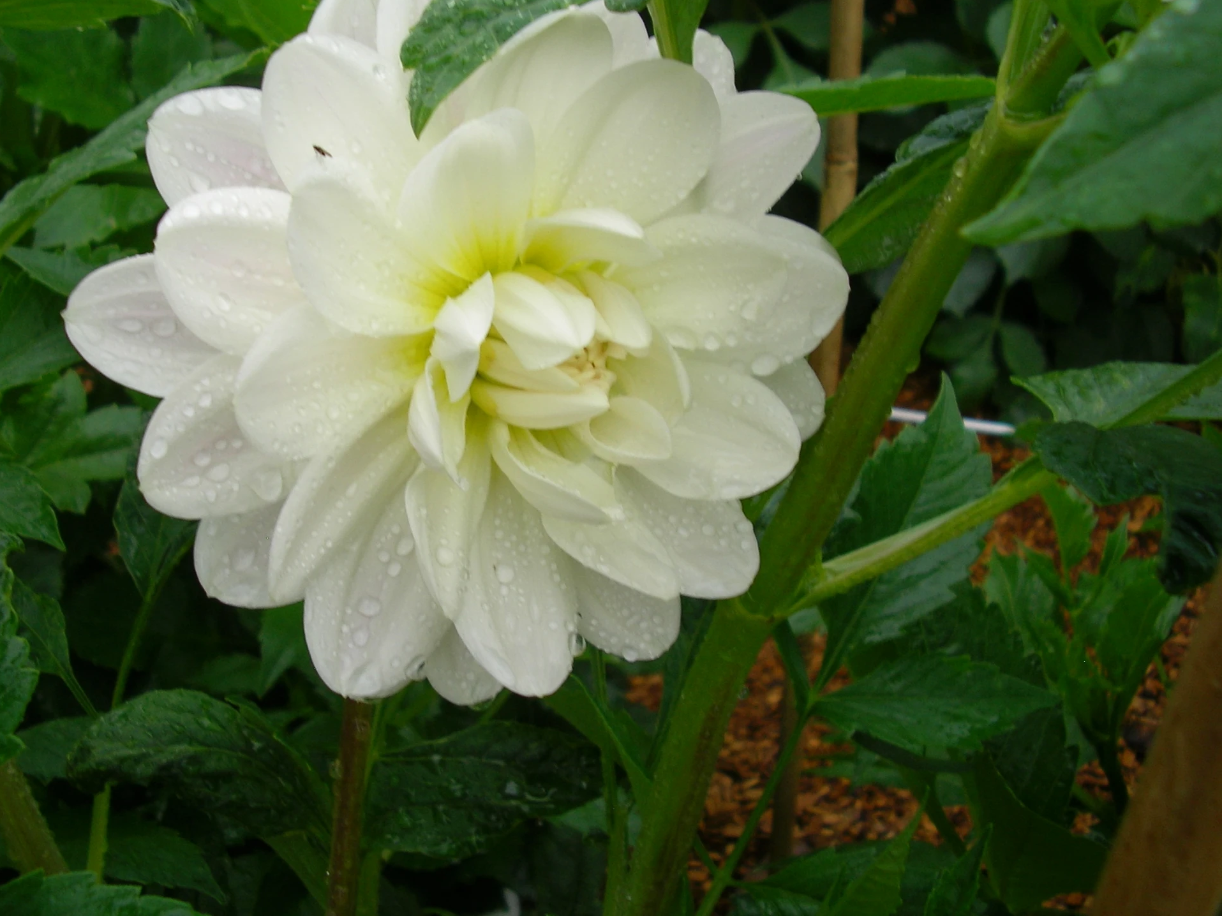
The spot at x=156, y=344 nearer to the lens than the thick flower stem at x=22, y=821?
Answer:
yes
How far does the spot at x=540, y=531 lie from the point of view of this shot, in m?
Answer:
0.32 m.
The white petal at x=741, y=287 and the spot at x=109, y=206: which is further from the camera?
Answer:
The spot at x=109, y=206 is the more distant one.
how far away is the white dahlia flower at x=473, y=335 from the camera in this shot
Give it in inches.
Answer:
I'd say 11 in.
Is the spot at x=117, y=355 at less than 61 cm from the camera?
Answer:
yes
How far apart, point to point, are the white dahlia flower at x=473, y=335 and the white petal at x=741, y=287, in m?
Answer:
I'd say 0.05 m.
